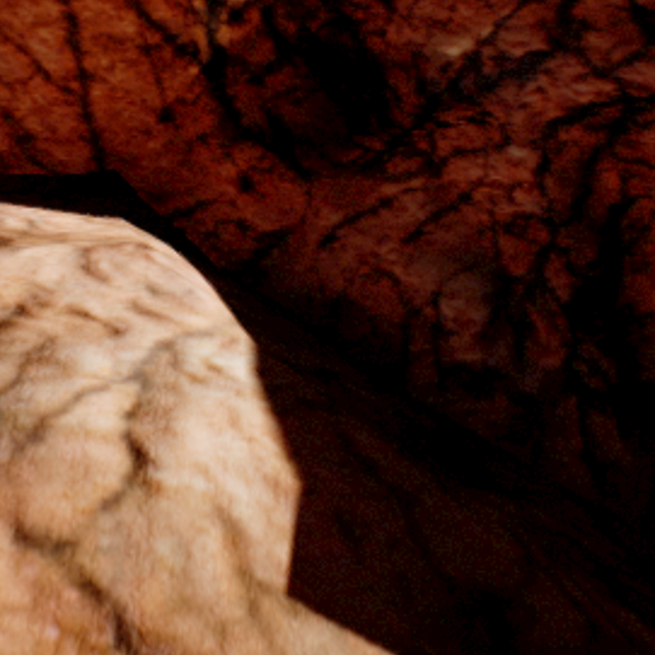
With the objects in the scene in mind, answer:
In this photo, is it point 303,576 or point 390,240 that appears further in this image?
point 390,240

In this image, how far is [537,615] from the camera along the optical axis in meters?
4.94

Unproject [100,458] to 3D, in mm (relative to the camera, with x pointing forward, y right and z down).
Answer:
(4710, -1330, 713)

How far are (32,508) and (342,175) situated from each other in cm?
544

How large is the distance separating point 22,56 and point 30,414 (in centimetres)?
478

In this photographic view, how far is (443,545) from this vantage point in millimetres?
4992

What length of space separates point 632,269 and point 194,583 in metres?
5.92

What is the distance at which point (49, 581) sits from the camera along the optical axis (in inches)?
167

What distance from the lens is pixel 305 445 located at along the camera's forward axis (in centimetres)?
524

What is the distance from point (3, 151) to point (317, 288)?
12.4 ft

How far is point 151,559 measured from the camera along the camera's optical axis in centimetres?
446

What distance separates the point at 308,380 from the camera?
19.4ft

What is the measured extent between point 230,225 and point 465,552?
4.63 metres

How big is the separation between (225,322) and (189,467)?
1497mm

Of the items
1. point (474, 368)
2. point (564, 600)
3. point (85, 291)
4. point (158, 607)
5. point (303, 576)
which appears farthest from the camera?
point (474, 368)

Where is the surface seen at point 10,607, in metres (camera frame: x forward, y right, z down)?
(4.11, -1.56, 1.32)

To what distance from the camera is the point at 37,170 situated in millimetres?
8281

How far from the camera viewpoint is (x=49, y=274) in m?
6.02

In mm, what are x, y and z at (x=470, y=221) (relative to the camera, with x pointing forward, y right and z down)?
(8250, 1508, -1172)

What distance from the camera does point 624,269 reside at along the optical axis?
8.44 m

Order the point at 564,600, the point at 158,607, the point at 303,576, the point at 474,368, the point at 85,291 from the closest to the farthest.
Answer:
the point at 158,607 < the point at 303,576 < the point at 564,600 < the point at 85,291 < the point at 474,368

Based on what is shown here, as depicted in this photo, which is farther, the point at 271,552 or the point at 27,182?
the point at 27,182

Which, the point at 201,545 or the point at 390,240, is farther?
the point at 390,240
